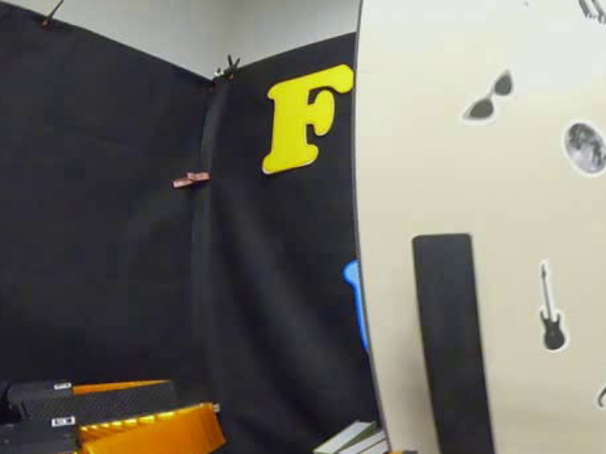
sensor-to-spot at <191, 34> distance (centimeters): 123.2
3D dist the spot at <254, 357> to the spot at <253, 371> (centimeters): 4.6
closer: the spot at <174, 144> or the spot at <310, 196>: spot at <310, 196>
